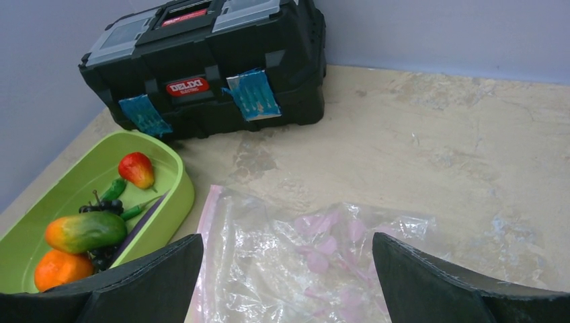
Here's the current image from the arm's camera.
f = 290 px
Give the depth of the red fruit relative to the camera. Measure in centimeters. Return JSON.
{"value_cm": 56}
What's the red fruit's width? Measure in centimeters. Return JSON.
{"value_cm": 7}
